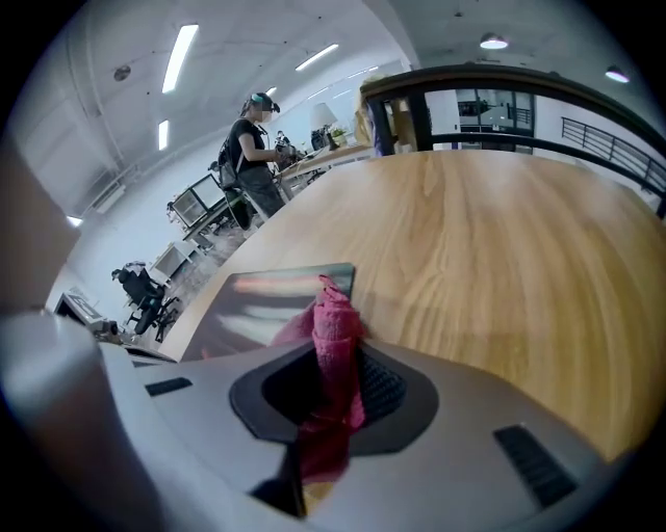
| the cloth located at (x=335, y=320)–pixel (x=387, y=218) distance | 17.1cm |
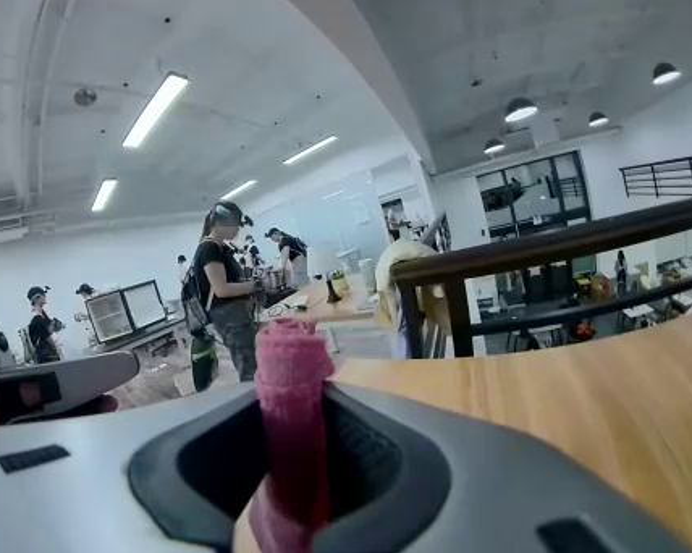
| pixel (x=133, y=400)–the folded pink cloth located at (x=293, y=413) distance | 324.8cm |
